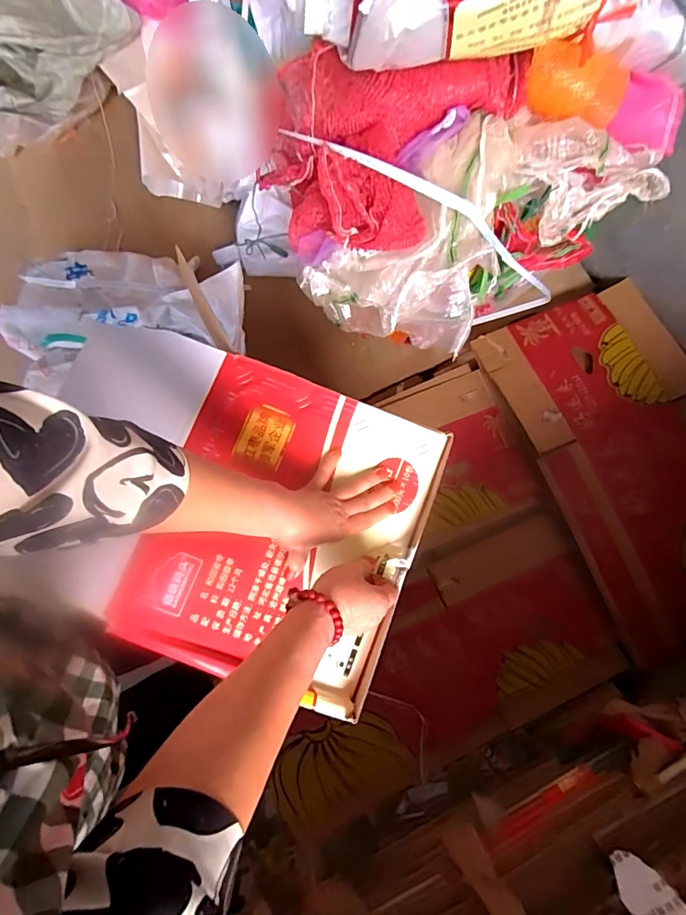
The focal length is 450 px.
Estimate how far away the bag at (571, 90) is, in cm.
55.0
